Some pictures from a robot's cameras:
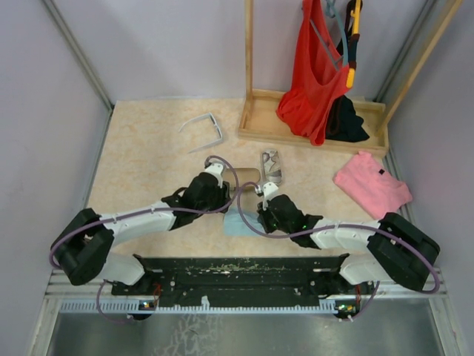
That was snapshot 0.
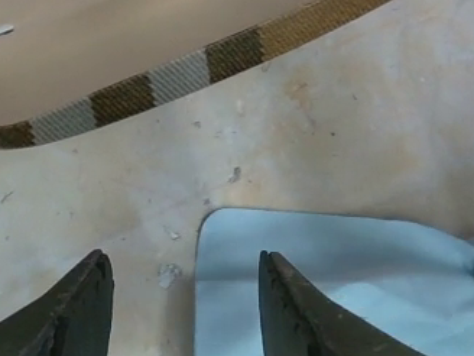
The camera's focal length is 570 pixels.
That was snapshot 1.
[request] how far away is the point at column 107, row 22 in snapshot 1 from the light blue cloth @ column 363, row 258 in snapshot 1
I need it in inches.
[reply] 5.1
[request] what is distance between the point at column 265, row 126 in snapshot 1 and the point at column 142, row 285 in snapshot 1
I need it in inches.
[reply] 2.9
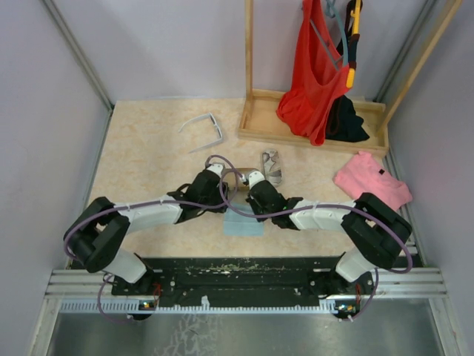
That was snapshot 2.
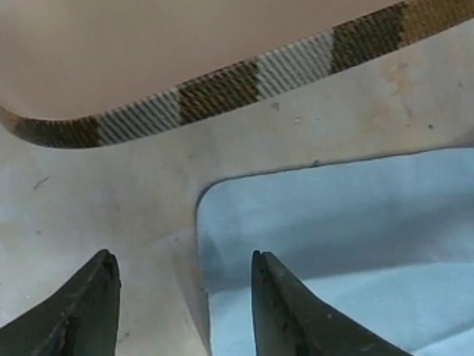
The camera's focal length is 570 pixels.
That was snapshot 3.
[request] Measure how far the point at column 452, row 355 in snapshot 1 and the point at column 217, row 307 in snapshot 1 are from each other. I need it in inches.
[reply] 4.0
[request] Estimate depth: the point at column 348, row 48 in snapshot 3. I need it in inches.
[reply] 4.5
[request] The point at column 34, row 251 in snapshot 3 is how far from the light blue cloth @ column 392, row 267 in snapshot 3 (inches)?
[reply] 4.4
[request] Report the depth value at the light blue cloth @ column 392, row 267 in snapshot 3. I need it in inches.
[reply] 7.3
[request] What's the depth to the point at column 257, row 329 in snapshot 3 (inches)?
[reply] 5.6
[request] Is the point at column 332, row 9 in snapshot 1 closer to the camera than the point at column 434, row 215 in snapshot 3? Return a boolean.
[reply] True
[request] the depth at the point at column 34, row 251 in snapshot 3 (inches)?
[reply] 6.0
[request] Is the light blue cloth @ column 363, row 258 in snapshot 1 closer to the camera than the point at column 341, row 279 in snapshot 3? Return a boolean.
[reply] False
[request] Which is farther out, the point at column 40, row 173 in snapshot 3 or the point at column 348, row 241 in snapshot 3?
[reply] point at column 348, row 241 in snapshot 3
